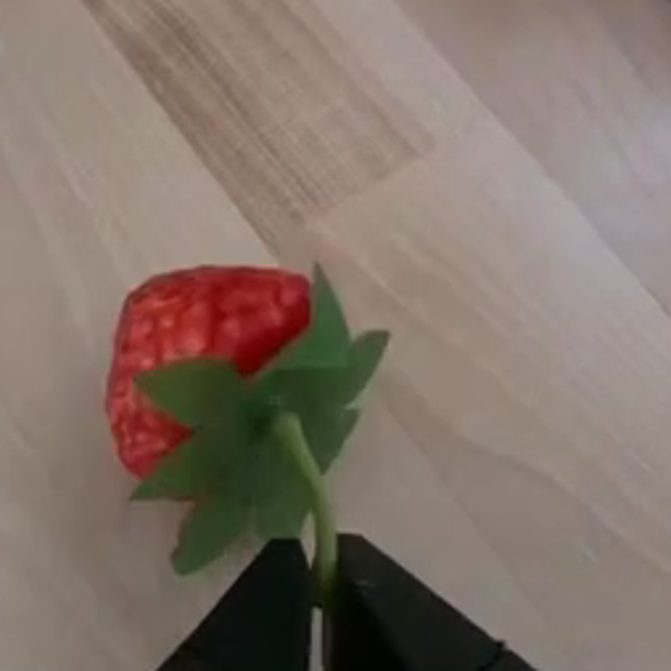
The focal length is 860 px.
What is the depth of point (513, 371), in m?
0.127
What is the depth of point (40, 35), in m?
0.140
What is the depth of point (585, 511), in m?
0.121
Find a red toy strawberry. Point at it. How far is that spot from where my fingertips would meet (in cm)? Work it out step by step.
Where the fingertips would meet: at (303, 581), depth ~ 11.0 cm
Red toy strawberry: at (244, 368), depth ~ 10.0 cm
Forward = object depth - fingertip depth = 10.0 - 11.0 = -1.0 cm
Right of the fingertips ~ -0.8 cm
Down from the fingertips ~ -2.6 cm
Straight-line distance = sqrt(forward**2 + right**2 + down**2) = sqrt((-1.0)**2 + (-0.8)**2 + (-2.6)**2) = 2.9 cm
